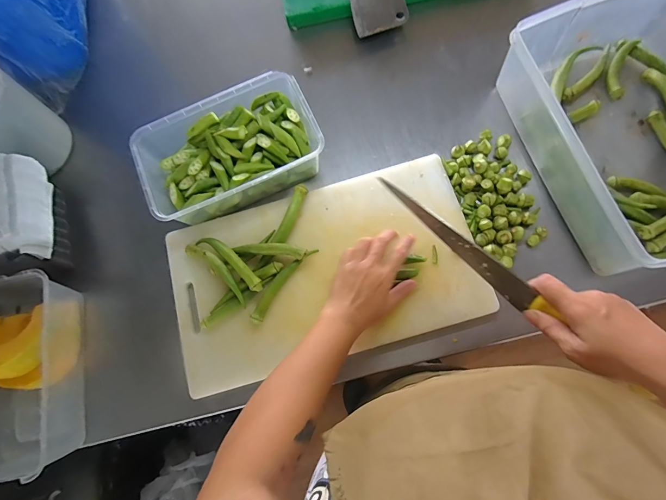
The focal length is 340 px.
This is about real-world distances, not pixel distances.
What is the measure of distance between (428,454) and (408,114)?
0.503m

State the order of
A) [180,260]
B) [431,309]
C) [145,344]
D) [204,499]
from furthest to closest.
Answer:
1. [145,344]
2. [180,260]
3. [431,309]
4. [204,499]

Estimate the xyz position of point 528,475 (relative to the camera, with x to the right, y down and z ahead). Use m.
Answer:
(0.114, 0.131, 0.190)

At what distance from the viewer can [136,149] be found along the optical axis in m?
0.512

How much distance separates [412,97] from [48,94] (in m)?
0.639

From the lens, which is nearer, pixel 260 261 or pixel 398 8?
pixel 260 261

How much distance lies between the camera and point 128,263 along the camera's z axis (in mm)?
632

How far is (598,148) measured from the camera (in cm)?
51.5

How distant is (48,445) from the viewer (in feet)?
1.352

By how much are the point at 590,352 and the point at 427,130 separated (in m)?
0.391

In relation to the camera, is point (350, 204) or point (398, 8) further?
point (398, 8)

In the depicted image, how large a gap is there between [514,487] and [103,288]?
2.012ft

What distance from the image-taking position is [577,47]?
1.801 feet

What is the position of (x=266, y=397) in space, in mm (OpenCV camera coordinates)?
(-66, 148, 340)

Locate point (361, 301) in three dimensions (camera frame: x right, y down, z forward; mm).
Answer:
(36, 64, 417)

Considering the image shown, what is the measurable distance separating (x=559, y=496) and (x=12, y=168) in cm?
66.8

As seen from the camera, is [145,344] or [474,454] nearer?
[474,454]

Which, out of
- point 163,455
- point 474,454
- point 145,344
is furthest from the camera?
point 163,455

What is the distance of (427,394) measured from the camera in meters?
0.245

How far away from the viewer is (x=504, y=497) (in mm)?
183

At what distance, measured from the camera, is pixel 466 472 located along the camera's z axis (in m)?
0.196

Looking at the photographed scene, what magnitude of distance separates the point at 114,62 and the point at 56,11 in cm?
10.8

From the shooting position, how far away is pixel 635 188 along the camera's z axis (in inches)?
19.01
